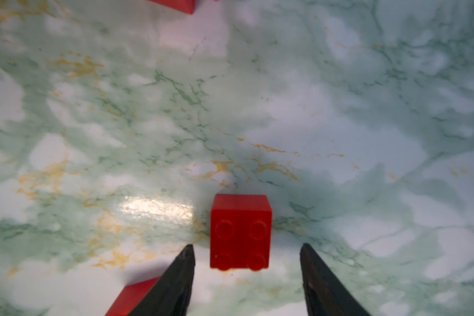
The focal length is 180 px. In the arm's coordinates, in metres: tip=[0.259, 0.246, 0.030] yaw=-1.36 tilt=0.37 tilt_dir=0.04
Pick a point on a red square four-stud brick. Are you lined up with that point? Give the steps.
Red square four-stud brick: pixel (240, 231)
Going straight down, the gripper lands at: (244, 254)
Offset right in the image ≈ -0.002 m
Offset up in the image ≈ 0.014 m
Image right, in the arm's axes = (cos(yaw), sin(yaw)) = (cos(-1.36), sin(-1.36)) = (0.209, -0.978)
Image up, in the arm's axes = (-sin(yaw), cos(yaw)) = (0.978, 0.209)
Move = offset right × image right + offset up × image up = -0.002 × (0.209, -0.978) + 0.014 × (0.978, 0.209) = (0.013, 0.005) m
Target = tip + move = (0.259, 0.246) + (0.013, 0.005) = (0.272, 0.251) m
Distance to move = √(0.013² + 0.005²) = 0.014 m
Lined up (within 0.02 m)? 0.014 < 0.02, so yes
